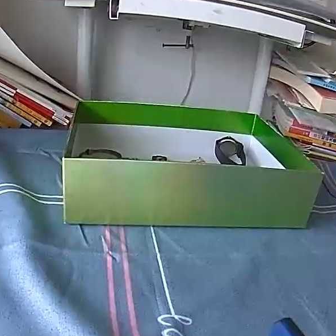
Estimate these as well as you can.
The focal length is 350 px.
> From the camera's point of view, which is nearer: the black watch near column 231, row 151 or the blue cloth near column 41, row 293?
The blue cloth.
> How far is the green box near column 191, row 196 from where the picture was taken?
Approximately 34.3 centimeters.
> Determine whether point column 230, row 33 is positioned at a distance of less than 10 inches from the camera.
No.
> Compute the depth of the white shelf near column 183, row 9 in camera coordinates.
Approximately 39.4 centimeters.
